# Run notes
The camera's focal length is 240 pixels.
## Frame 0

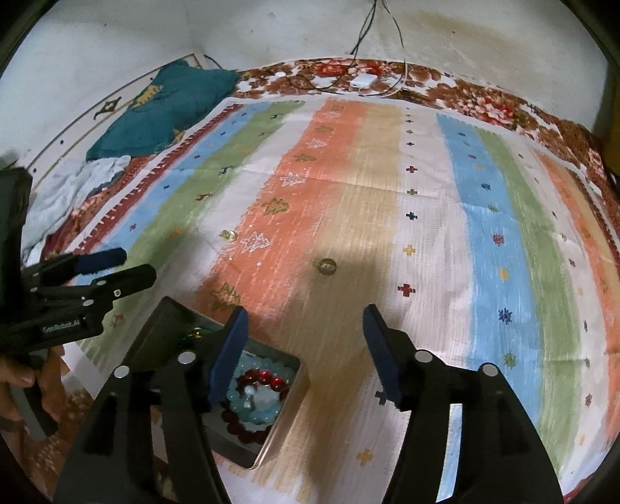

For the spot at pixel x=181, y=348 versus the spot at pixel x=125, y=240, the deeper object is the spot at pixel x=125, y=240.
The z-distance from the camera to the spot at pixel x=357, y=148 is 42 centimeters.
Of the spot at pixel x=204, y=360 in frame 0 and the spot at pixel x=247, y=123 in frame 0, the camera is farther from the spot at pixel x=247, y=123 in frame 0.
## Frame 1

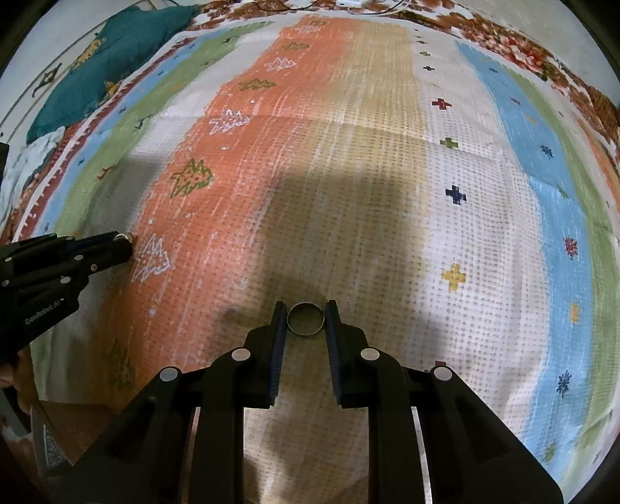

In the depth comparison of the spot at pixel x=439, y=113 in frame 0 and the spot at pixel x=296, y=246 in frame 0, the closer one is the spot at pixel x=296, y=246 in frame 0.
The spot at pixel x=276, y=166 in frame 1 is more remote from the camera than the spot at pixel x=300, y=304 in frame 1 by 4 centimeters.
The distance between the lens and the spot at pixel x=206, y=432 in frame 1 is 4 centimeters.
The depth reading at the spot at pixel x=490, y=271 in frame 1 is 12 centimeters.
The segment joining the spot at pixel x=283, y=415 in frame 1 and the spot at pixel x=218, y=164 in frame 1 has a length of 17 centimeters.
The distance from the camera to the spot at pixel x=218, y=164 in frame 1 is 16 centimeters.
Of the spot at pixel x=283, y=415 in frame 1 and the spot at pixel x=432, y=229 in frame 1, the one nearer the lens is the spot at pixel x=283, y=415 in frame 1.
